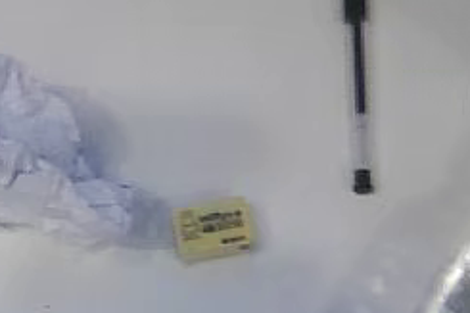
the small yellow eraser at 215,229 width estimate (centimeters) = 2.4
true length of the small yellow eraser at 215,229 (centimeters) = 3.4
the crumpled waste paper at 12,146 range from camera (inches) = 14.3
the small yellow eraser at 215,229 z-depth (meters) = 0.393
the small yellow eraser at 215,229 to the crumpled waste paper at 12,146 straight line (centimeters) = 9.2
